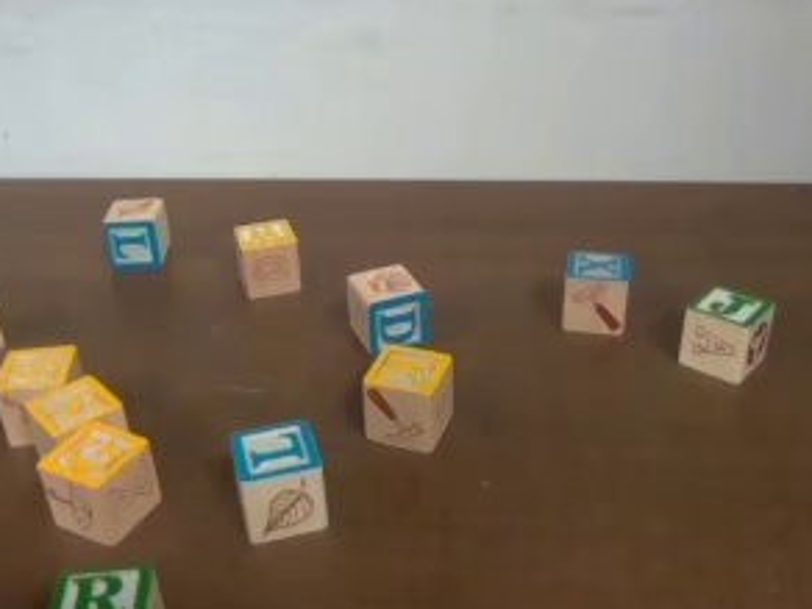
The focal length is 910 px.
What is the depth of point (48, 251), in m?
0.561
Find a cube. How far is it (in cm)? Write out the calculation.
Location: (727, 335)
Opposite edges: (684, 320), (766, 347)
Size in the image = √((766 - 684)² + (347 - 320)²) = 86 px
Physical size ≈ 3.9 cm
Distance from the camera = focal length · physical size / size in the image = 910 · 3.9 / 86 = 41.3 cm
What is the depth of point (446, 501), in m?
0.354
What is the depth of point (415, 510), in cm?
35.0
